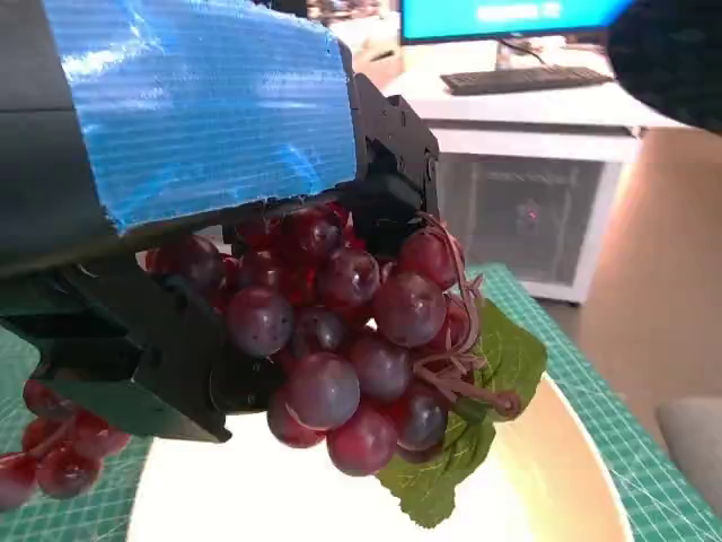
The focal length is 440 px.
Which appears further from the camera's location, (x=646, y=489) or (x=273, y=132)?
(x=646, y=489)

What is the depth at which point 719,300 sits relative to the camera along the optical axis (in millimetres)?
1290

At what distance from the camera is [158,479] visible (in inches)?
8.41

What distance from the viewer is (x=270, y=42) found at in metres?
0.065

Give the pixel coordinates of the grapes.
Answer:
[339,339]

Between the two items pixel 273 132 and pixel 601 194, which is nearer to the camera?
pixel 273 132

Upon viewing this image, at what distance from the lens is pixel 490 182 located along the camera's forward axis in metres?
1.222

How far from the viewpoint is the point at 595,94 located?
3.314ft

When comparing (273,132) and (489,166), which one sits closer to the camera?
(273,132)

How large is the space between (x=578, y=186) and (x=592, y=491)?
1.122 m

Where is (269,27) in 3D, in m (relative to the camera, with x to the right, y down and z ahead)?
(-0.013, -0.036, 0.064)

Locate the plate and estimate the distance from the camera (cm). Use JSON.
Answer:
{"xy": [563, 473], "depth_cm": 24.0}

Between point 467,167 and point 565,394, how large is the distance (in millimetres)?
972

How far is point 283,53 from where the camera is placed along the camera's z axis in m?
0.066

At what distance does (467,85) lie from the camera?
3.475 feet

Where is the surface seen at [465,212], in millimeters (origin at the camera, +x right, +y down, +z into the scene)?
(307, -177, 1285)

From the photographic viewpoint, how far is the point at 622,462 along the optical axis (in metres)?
0.281

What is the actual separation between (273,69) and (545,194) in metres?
1.274

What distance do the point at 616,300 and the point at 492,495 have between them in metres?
1.258
